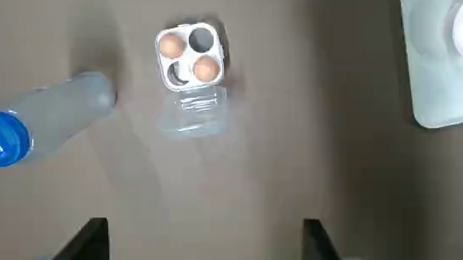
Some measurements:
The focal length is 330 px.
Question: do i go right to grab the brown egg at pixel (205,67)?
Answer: No

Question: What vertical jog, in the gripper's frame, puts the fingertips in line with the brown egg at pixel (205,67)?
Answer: 81 mm up

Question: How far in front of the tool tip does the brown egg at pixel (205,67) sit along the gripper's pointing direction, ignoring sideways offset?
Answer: Roughly 385 mm

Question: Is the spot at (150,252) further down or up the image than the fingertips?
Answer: Down

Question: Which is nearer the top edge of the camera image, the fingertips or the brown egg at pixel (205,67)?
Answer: The brown egg at pixel (205,67)

